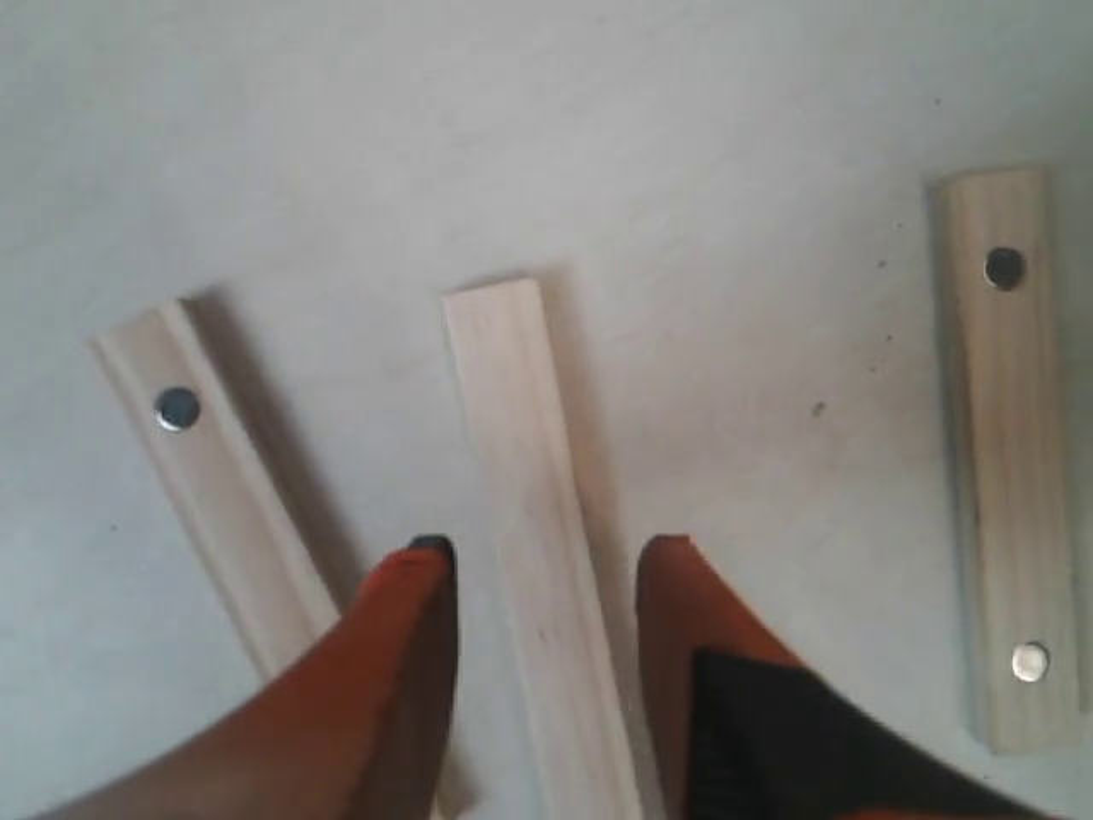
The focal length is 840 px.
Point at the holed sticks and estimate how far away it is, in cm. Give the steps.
Position in the image: (207, 463)
Opposite edges: (178, 510), (265, 466)
Span in the image = √((265 − 178)² + (510 − 466)²) = 97 px
Real span ≈ 1.8 cm
Distance = focal length × real span / span in the image = 840 × 1.8 / 97 = 15.6 cm
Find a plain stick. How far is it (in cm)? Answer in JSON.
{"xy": [521, 445], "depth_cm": 15.5}
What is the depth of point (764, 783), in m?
0.063
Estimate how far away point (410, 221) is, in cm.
15.4
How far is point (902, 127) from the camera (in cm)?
15.9
